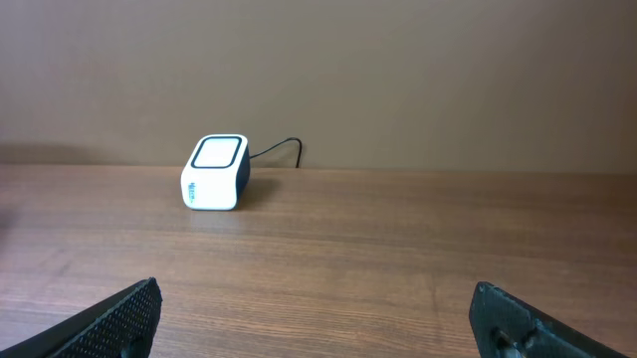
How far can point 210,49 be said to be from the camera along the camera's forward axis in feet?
1.88

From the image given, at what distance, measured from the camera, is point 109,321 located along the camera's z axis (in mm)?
72

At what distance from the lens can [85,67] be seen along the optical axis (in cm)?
62.5

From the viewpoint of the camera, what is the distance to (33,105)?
0.68 m

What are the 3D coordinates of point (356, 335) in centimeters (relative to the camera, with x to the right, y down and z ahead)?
(3.8, 14.5, 29.6)

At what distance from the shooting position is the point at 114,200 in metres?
0.56

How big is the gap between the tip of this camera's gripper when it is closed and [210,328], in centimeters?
26.1

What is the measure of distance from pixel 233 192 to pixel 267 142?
0.17 meters

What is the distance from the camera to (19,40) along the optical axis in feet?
2.04

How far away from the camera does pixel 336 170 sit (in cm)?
62.6

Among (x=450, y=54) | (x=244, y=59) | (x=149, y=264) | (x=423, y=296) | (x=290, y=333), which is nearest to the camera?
(x=290, y=333)

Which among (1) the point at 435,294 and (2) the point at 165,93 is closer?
(1) the point at 435,294

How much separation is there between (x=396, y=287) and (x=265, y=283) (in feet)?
0.47

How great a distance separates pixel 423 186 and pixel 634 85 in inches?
13.98

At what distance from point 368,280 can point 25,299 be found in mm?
380

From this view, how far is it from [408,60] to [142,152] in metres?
0.57

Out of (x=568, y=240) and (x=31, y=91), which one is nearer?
(x=568, y=240)

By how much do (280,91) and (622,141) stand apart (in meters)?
0.59

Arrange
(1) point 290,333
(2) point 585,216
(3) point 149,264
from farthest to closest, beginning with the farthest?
(2) point 585,216
(3) point 149,264
(1) point 290,333

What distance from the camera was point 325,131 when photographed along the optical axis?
0.61 m

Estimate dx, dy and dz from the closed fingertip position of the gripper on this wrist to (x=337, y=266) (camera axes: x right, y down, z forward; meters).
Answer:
(0.027, 0.069, 0.287)

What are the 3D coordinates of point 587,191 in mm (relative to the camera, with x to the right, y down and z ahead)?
(436, 21, 512)

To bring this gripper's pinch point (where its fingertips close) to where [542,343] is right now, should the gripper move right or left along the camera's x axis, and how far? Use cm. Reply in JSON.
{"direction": "right", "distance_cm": 4.7}

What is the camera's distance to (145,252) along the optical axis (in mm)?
422

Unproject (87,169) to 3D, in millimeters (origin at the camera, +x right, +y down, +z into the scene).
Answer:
(-494, -19, 692)

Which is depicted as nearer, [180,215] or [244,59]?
[180,215]

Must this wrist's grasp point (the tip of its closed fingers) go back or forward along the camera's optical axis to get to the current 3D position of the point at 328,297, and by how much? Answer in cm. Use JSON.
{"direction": "forward", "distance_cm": 24.5}
